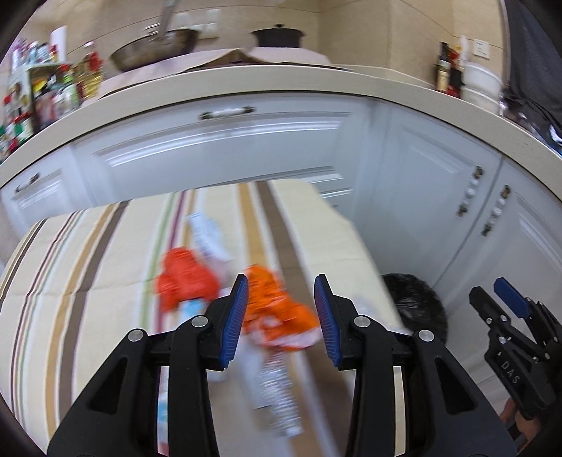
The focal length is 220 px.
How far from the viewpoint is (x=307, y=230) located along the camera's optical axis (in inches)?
11.63

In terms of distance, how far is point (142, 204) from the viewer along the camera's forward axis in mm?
350

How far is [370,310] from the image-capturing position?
0.20 meters

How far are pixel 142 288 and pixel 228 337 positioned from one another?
20.2 centimetres

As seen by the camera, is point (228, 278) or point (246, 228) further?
point (246, 228)

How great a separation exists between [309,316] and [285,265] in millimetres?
77

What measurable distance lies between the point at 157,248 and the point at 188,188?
0.27 m

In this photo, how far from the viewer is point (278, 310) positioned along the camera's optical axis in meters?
0.16

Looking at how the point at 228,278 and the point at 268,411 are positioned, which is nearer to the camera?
the point at 268,411

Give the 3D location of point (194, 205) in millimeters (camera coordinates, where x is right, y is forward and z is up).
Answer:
(-144, 344, 38)

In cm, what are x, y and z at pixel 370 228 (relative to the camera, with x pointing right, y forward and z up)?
(31.0, 71.9, 0.0)

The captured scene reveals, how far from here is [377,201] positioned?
649 millimetres

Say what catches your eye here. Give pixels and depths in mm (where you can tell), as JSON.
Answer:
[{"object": "silvery wrapper", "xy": [281, 398], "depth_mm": 120}, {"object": "white-blue packet", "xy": [207, 239], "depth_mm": 237}, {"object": "striped tablecloth", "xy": [87, 281]}, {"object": "red-orange bag", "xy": [182, 281], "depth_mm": 179}, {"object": "orange wrapper", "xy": [278, 310], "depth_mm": 159}, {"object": "bin", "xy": [416, 306], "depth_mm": 483}]

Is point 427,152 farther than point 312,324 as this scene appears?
Yes

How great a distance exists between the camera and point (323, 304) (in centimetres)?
9.5

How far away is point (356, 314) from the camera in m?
0.08

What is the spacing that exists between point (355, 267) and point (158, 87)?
467 millimetres

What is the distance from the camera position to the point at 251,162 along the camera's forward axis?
52.2cm
